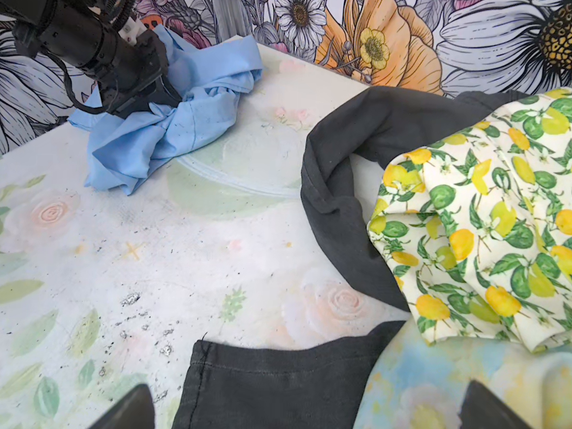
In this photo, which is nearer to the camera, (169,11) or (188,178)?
(188,178)

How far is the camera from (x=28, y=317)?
342 mm

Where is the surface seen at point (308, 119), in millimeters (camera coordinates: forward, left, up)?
(495, -36, 135)

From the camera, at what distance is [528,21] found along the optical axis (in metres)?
0.364

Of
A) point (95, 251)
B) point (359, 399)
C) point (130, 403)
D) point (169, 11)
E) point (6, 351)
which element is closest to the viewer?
point (130, 403)

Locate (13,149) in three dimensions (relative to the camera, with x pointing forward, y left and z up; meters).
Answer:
(0.573, 0.452, 0.103)

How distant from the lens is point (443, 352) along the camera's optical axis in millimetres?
213

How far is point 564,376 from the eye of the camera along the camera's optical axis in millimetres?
183

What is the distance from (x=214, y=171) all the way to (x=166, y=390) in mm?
252

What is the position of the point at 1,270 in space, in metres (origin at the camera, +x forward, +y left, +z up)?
(0.383, 0.315, -0.058)

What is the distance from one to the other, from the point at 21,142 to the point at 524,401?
0.735 m

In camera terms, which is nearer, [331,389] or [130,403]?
[130,403]

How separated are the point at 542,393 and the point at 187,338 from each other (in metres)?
0.272

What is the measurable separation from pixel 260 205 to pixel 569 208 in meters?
0.301

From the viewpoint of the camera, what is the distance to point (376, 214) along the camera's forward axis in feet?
0.955

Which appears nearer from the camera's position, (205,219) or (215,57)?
(205,219)

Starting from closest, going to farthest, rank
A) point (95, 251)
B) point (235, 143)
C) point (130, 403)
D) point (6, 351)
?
point (130, 403), point (6, 351), point (95, 251), point (235, 143)

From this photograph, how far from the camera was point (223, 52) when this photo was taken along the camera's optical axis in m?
0.508

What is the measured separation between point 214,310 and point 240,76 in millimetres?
357

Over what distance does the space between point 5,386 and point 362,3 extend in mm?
617

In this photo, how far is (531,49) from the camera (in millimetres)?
376

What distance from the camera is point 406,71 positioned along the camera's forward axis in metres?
0.513

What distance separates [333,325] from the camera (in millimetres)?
296
